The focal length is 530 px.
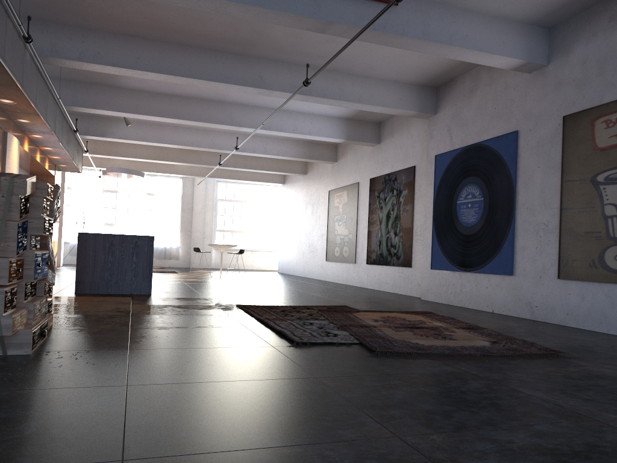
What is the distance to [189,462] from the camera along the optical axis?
1918 millimetres

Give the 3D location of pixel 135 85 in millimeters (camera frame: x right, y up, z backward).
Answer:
(-3901, 3127, -10615)

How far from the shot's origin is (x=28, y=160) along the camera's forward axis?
35.5ft

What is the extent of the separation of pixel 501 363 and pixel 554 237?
3510mm

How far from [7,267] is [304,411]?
227cm

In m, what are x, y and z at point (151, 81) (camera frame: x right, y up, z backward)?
(-3.47, 3.12, -10.30)

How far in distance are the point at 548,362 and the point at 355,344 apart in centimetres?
156

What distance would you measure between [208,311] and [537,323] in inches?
165

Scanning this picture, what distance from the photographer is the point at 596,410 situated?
283cm

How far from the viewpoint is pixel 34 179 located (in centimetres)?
401

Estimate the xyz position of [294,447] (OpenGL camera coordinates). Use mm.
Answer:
(-143, -808, -2116)

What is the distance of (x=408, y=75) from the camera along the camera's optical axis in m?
9.36

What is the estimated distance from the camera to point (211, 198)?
2261cm

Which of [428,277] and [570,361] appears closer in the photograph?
[570,361]

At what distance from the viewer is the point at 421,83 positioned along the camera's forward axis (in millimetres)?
9746

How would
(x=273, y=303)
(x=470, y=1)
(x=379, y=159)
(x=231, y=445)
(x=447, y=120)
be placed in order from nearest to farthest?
(x=231, y=445)
(x=470, y=1)
(x=273, y=303)
(x=447, y=120)
(x=379, y=159)

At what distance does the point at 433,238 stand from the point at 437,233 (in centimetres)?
15

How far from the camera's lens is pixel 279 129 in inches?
469

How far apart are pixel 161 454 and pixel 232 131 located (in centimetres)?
1306

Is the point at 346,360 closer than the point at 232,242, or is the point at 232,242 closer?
the point at 346,360

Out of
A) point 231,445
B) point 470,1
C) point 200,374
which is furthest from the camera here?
point 470,1

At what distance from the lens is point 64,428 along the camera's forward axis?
2.21 m

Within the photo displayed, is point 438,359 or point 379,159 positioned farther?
point 379,159
